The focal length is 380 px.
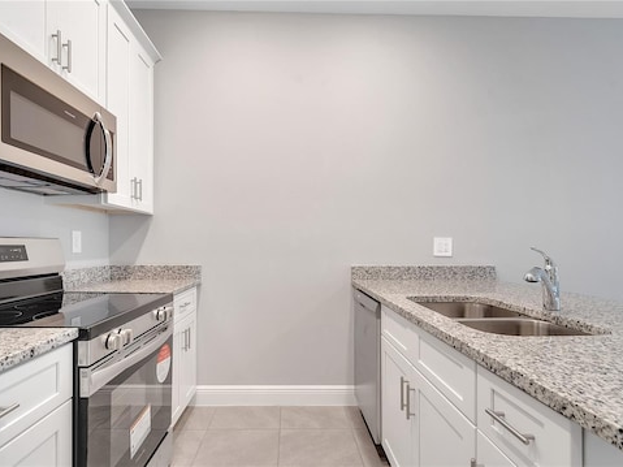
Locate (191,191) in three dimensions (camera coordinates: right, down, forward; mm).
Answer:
(-798, -277, 2501)

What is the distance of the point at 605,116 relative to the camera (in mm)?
2647

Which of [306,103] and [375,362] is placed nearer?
[375,362]

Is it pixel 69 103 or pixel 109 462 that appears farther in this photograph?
pixel 69 103

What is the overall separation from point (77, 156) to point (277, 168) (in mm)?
1277

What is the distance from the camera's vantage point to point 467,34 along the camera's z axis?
262 cm

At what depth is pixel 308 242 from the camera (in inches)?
100

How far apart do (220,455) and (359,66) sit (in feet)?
8.16

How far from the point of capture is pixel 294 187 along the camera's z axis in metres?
2.54

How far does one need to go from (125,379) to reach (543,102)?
2.94 m

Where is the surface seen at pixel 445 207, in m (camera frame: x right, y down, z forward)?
(0.91, -0.18, 2.60)

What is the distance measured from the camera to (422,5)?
8.23ft

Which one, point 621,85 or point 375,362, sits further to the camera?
point 621,85

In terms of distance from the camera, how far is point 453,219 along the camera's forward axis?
103 inches

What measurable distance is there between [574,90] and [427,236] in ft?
4.64

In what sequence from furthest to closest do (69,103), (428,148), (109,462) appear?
(428,148)
(69,103)
(109,462)

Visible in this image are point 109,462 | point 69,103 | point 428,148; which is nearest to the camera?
point 109,462

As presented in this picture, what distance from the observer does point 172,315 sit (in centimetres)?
181

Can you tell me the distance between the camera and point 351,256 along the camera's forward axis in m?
2.56

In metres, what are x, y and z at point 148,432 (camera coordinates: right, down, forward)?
(-0.66, 0.80, 1.51)

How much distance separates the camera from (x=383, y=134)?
258 cm

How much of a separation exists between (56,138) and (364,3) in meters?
2.06

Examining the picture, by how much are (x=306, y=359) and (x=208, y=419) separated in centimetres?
70
